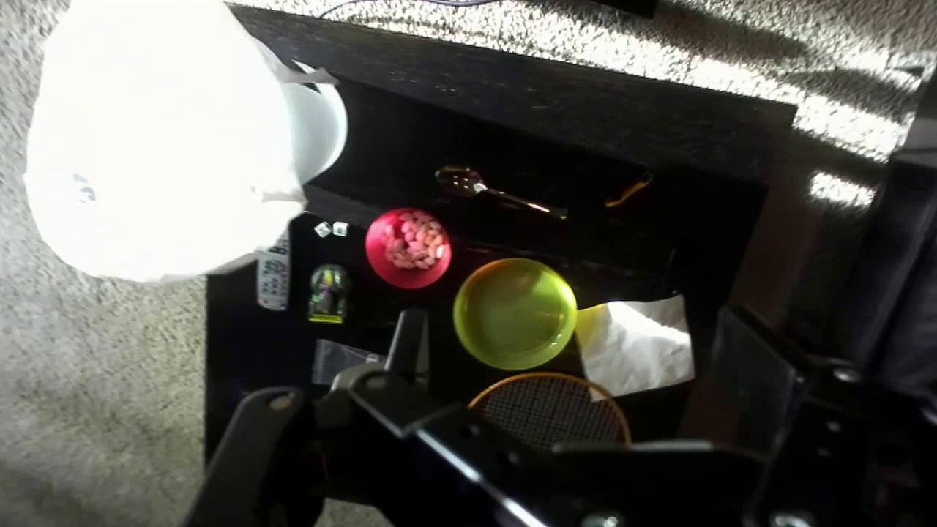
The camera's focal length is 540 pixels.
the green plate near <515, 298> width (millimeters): 184
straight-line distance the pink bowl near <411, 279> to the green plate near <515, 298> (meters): 0.159
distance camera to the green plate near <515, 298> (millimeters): 811
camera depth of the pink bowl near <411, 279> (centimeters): 79.0
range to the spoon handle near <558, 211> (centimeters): 77.8
